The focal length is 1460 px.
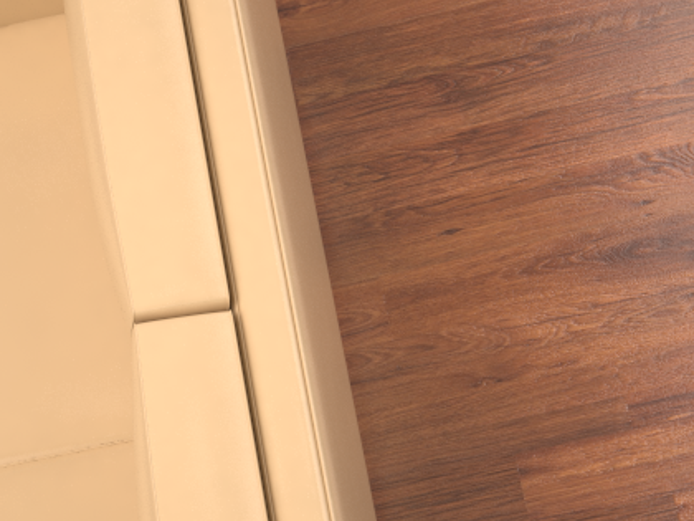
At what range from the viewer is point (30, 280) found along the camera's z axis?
2263 millimetres

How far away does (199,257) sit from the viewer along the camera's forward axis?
1.79 m

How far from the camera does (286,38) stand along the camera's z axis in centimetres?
285

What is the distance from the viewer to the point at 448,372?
255 centimetres

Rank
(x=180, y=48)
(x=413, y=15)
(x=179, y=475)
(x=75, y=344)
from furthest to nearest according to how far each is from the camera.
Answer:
(x=413, y=15), (x=75, y=344), (x=180, y=48), (x=179, y=475)

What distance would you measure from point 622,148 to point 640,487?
2.07ft

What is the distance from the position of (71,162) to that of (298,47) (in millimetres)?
657

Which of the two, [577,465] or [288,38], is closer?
[577,465]

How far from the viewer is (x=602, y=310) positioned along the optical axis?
2562 millimetres

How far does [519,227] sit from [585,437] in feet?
1.34

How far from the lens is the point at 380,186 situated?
2.71 meters

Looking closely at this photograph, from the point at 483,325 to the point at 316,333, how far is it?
0.74 metres

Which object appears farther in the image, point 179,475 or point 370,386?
point 370,386

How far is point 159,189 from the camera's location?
1822mm

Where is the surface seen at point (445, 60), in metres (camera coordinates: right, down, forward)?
(0.18, -0.37, 2.79)

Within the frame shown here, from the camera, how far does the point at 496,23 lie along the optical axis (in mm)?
2806

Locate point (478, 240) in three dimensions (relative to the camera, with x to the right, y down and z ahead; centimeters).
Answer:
(24, -3, 264)

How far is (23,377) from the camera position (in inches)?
86.9

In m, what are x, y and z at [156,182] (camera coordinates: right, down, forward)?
(-0.24, -0.09, 1.83)

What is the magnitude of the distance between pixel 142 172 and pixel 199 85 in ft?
0.51

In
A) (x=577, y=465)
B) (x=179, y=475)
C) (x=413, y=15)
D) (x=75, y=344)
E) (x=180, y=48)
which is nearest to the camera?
(x=179, y=475)

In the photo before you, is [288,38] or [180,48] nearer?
[180,48]

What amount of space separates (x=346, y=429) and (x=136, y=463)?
40 centimetres
